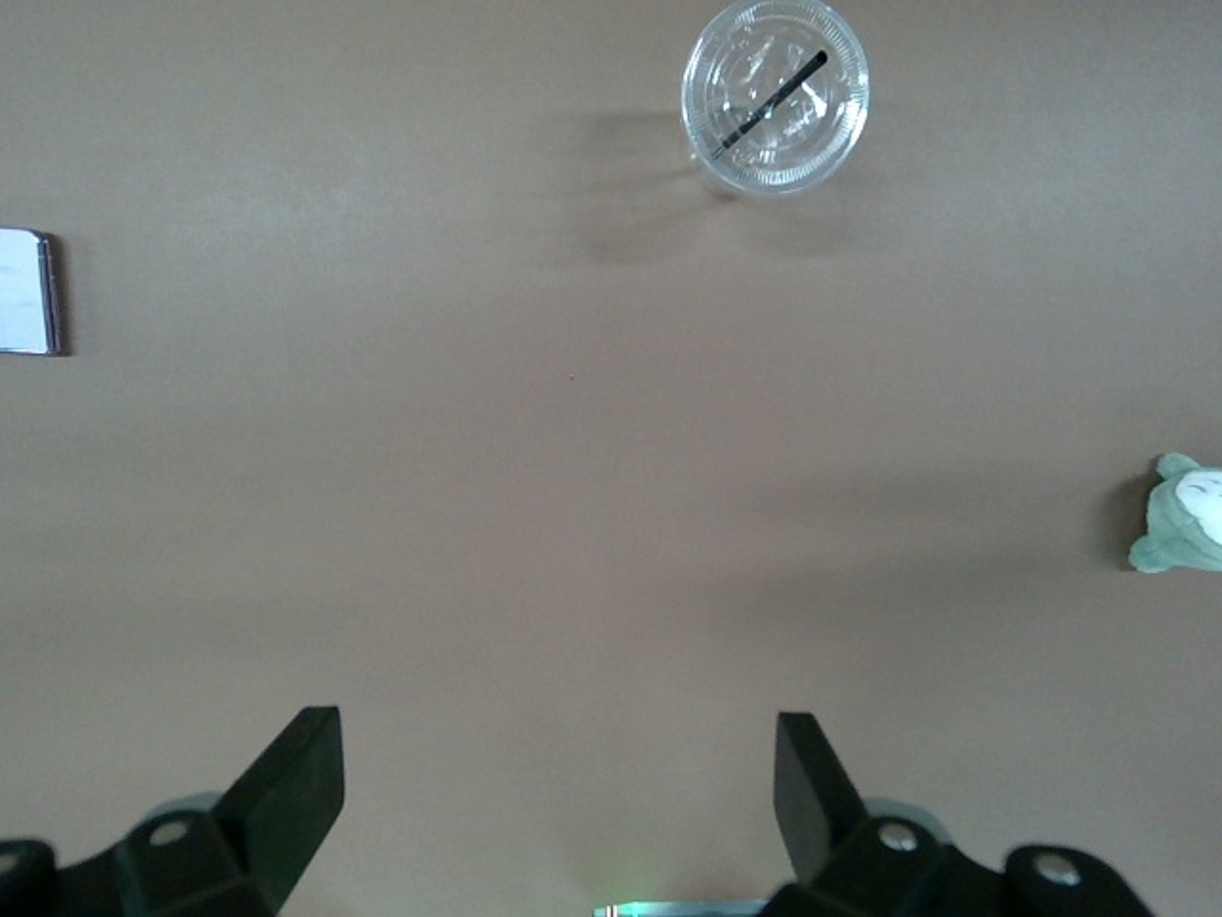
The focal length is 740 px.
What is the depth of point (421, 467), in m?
0.564
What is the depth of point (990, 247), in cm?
53.6
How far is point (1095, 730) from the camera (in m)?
0.619
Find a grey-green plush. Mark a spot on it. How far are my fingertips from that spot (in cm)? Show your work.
Where the fingertips would meet: at (567, 730), depth ≈ 16.4 cm
Grey-green plush: at (1184, 516), depth ≈ 52.9 cm
Ahead = object depth - fingertip depth = 52.9 - 16.4 = 36.5 cm
Right of the fingertips ≈ 42.2 cm
Down from the fingertips ≈ -2.0 cm
Straight-line distance = sqrt(ahead^2 + right^2 + down^2) = sqrt(36.5^2 + 42.2^2 + (-2.0)^2) = 55.8 cm
